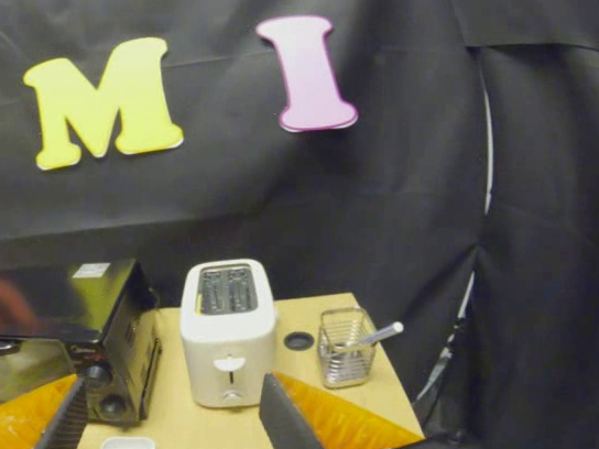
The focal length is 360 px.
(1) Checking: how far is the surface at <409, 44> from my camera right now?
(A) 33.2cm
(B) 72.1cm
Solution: B
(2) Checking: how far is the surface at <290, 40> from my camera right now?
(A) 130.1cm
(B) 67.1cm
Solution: B
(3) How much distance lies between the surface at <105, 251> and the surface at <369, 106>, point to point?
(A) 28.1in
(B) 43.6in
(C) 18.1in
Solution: A
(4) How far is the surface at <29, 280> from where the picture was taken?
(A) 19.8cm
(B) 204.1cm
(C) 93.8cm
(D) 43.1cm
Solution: D
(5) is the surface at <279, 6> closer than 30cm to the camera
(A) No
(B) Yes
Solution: A
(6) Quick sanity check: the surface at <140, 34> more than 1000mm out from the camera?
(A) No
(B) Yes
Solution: A
